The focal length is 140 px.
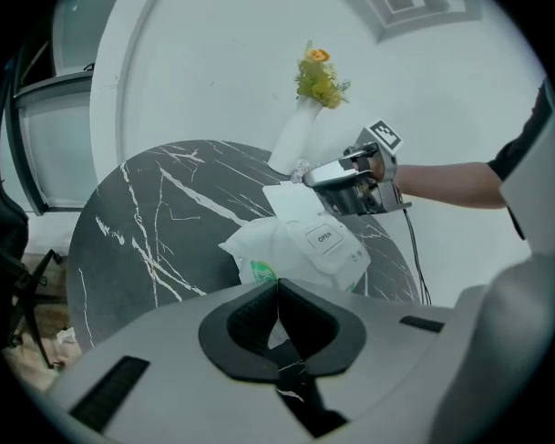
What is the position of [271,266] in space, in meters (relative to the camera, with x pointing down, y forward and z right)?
(0.041, 0.121, -0.006)

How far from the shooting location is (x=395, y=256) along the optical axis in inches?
13.41

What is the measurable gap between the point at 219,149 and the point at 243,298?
43.7 cm

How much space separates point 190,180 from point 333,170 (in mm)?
240

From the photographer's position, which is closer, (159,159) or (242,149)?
(159,159)

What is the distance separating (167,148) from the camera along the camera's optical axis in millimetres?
268

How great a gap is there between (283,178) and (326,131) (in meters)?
0.510

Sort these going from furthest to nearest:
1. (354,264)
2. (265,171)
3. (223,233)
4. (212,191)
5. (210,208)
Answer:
(265,171), (212,191), (210,208), (223,233), (354,264)

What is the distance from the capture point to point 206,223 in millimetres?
169

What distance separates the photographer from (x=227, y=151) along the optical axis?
39.1cm

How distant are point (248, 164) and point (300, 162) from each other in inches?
5.90

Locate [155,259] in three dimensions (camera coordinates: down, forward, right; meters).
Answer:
(0.038, 0.108, -0.121)

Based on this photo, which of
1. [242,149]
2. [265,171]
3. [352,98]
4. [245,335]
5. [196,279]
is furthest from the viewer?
[352,98]

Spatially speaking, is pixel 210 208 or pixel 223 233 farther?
pixel 210 208

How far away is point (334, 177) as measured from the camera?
18.5cm

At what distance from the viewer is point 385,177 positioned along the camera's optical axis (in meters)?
0.170

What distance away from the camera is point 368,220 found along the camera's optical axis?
1.512 feet

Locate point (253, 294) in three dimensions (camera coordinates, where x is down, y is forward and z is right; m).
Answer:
(0.047, 0.084, -0.015)

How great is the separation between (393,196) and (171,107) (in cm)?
65.9

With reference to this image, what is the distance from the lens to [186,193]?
0.626 feet

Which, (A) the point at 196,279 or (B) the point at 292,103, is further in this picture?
(B) the point at 292,103

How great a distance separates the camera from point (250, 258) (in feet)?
0.374

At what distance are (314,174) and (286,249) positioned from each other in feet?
0.415
